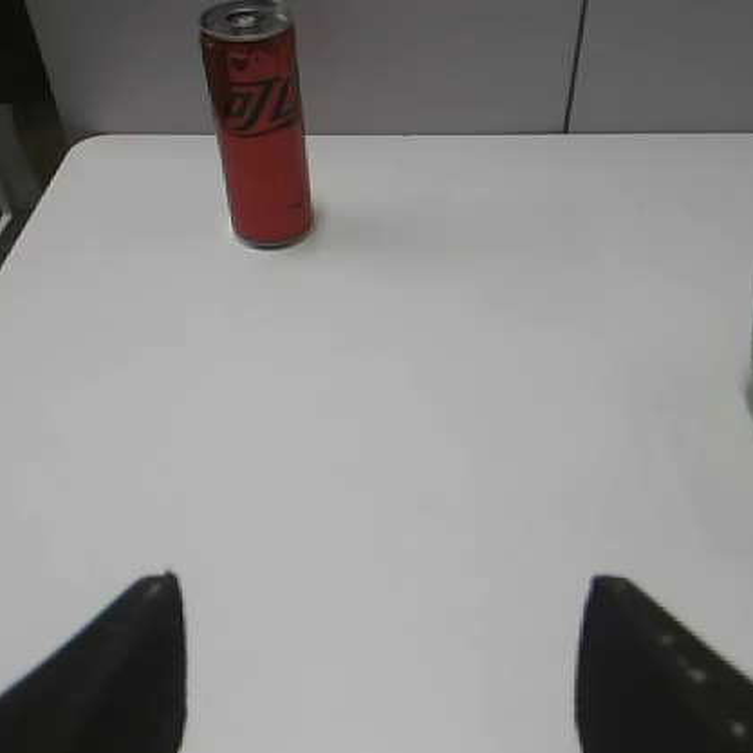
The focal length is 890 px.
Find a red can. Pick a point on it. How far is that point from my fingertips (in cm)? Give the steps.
Where the fingertips would meet: at (376, 637), depth ≈ 12.0 cm
Red can: at (260, 123), depth ≈ 54.5 cm
Ahead = object depth - fingertip depth = 54.5 - 12.0 = 42.5 cm
Right of the fingertips ≈ -6.3 cm
Down from the fingertips ≈ -20.3 cm
Total distance = sqrt(ahead^2 + right^2 + down^2) = sqrt(42.5^2 + (-6.3)^2 + (-20.3)^2) = 47.5 cm
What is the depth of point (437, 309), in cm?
54.8
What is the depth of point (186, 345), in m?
0.536
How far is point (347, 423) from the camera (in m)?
0.486
